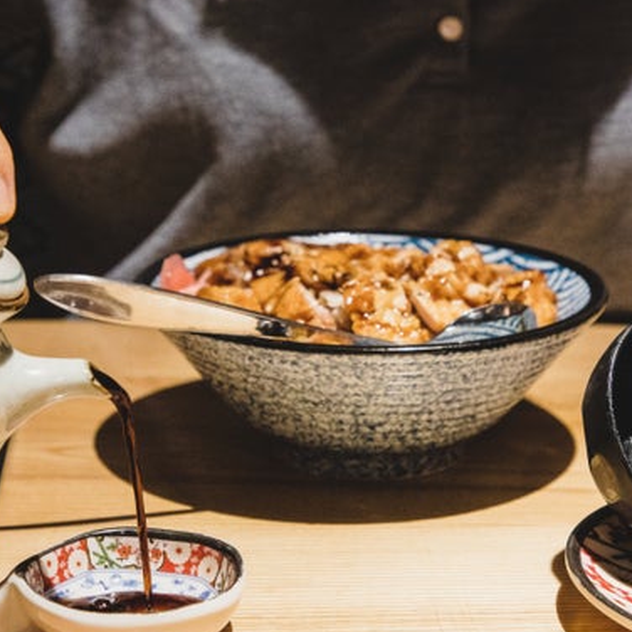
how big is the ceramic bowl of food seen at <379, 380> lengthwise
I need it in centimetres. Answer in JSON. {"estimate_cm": 16.3}
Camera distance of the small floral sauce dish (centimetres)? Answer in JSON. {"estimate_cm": 56.5}
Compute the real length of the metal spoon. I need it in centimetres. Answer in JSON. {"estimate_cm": 18.7}
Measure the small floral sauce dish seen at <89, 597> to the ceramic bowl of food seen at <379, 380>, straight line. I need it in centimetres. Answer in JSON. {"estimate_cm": 13.6}
